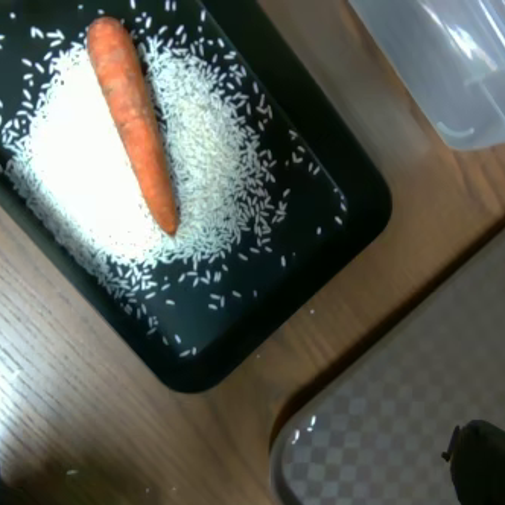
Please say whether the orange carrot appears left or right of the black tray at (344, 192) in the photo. Left.
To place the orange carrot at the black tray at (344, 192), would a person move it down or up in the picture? Down.
